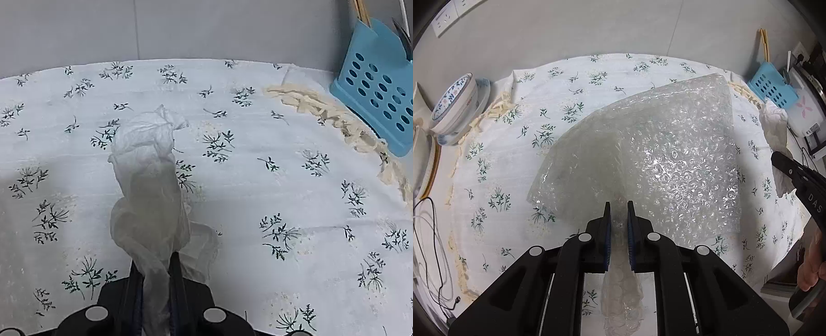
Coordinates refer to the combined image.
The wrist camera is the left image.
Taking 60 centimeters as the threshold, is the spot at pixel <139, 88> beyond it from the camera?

no

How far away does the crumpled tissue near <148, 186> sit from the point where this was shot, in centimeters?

12.0 centimeters

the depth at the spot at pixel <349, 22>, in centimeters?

36.6 centimeters

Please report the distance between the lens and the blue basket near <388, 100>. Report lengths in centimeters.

32.0 centimeters

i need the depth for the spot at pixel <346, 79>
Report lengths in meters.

0.371 meters

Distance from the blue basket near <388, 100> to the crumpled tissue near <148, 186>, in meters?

0.359 meters

